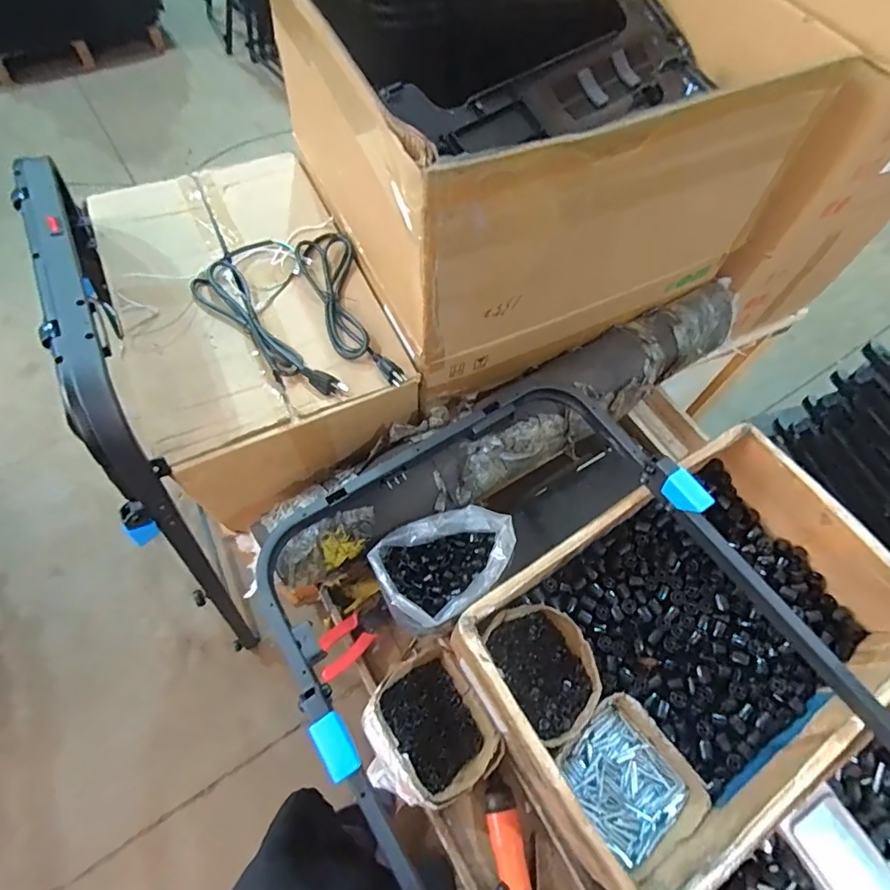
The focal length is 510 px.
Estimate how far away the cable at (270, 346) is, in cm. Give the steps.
Edge pixels: (210, 265), (329, 397)
Actual size ≈ 24.6 cm
Apparent size = √((329 - 210)² + (397 - 265)²) = 178 px
Depth = focal length × actual size / apparent size = 510 × 24.6 / 178 = 70.5 cm
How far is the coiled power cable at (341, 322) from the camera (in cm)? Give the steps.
Edge pixels: (329, 233), (391, 385)
Actual size ≈ 23.5 cm
Apparent size = √((391 - 329)² + (385 - 233)²) = 164 px
Depth = focal length × actual size / apparent size = 510 × 23.5 / 164 = 73.1 cm
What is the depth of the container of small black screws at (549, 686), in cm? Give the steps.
Edge pixels: (501, 610), (579, 732)
Actual size ≈ 19.5 cm
Apparent size = √((579 - 501)² + (732 - 610)²) = 145 px
Depth = focal length × actual size / apparent size = 510 × 19.5 / 145 = 68.6 cm
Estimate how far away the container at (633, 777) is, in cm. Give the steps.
Edge pixels: (591, 716), (689, 837)
Actual size ≈ 19.3 cm
Apparent size = √((689 - 591)² + (837 - 716)²) = 156 px
Depth = focal length × actual size / apparent size = 510 × 19.3 / 156 = 63.1 cm
